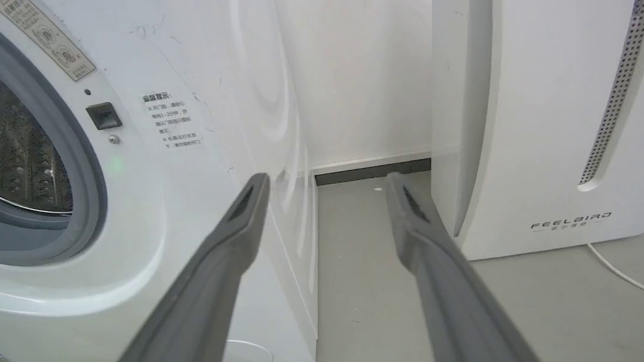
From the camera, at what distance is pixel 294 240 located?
18.01 inches

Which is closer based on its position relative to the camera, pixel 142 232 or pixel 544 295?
pixel 142 232

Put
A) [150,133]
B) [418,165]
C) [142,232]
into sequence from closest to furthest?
[150,133] → [142,232] → [418,165]

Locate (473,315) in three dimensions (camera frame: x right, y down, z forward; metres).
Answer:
(0.032, 0.029, 0.063)

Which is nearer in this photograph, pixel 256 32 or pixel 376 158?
pixel 256 32

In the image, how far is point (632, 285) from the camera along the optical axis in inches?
19.88

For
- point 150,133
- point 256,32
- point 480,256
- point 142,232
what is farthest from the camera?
point 480,256

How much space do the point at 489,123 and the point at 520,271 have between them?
34.4 centimetres

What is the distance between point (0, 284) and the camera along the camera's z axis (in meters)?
0.395

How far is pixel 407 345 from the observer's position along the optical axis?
512 mm

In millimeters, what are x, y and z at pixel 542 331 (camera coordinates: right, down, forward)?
(367, 251, 486)

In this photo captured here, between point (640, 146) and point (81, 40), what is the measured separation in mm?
697

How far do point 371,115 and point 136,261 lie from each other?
1.997 ft

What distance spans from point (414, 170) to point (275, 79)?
0.525 metres

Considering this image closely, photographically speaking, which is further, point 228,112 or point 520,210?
point 520,210

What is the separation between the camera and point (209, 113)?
229 mm

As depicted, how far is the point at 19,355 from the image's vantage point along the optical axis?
1.577 ft

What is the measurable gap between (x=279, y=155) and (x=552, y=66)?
1.245 feet

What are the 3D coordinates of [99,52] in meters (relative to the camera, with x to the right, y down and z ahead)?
(-0.156, -0.090, 0.196)

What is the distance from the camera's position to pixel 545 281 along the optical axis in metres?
0.550

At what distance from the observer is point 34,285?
1.292 ft

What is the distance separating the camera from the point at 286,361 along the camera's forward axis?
476 mm

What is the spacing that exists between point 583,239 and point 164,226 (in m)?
0.720
